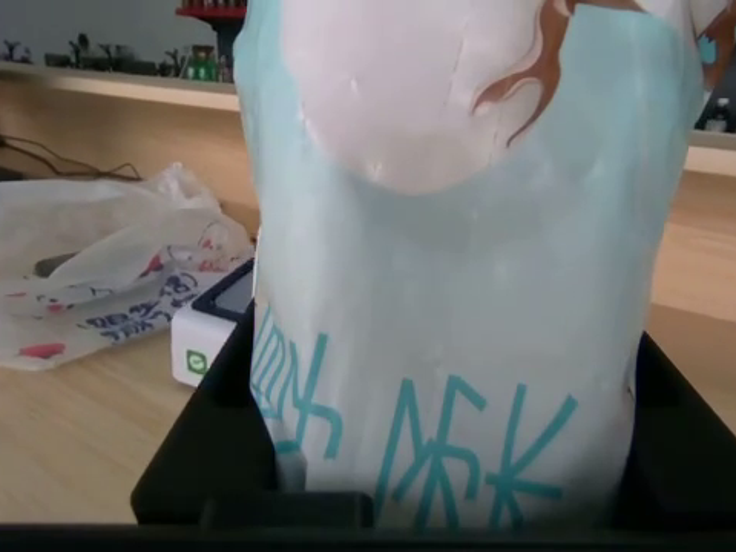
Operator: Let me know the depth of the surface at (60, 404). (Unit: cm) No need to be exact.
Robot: 39 centimetres
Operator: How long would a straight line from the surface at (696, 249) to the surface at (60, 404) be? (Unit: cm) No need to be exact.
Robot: 59 centimetres
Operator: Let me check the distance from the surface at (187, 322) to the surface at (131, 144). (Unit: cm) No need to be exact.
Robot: 68 centimetres
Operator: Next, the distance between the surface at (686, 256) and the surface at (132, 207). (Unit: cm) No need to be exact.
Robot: 60 centimetres
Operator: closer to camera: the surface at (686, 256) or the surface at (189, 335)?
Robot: the surface at (189, 335)
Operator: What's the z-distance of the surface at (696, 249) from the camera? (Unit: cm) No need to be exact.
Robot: 49 centimetres
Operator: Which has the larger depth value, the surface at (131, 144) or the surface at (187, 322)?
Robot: the surface at (131, 144)
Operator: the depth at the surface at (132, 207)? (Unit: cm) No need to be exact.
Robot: 59 centimetres
